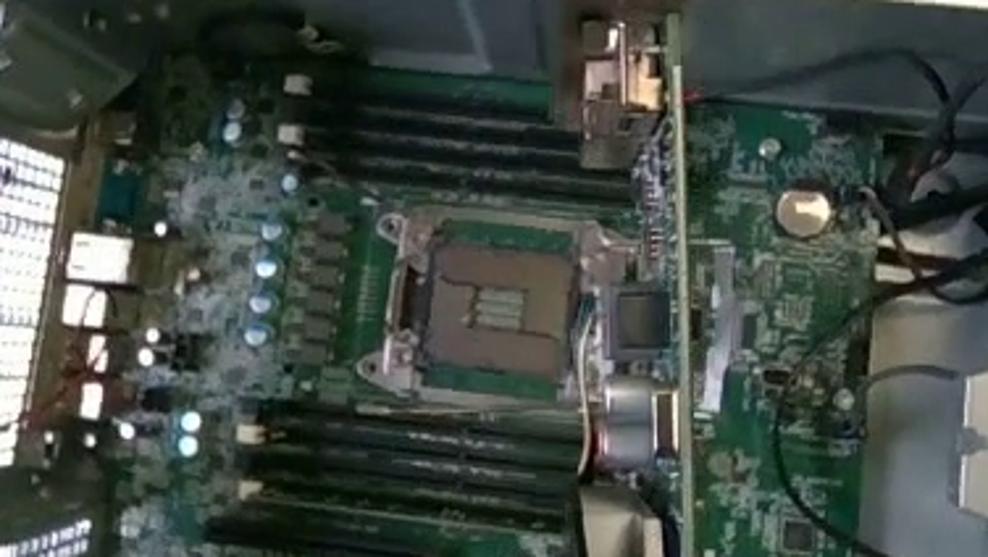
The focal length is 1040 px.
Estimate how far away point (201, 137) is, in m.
0.422
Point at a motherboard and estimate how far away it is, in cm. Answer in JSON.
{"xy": [369, 321], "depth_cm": 40.6}
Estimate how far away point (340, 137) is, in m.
0.414
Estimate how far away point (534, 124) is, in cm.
41.3
